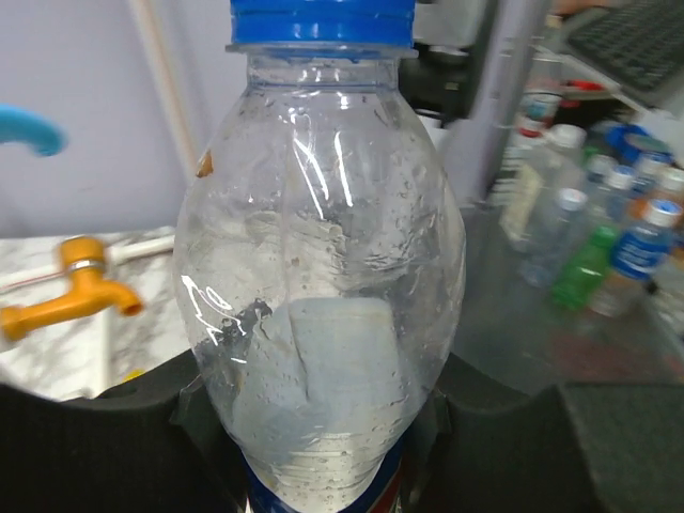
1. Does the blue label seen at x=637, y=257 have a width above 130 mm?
No.
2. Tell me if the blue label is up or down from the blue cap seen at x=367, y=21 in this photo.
Down.
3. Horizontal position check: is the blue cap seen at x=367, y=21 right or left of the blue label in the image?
Left.
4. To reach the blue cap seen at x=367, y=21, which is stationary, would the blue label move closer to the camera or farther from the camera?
Closer.
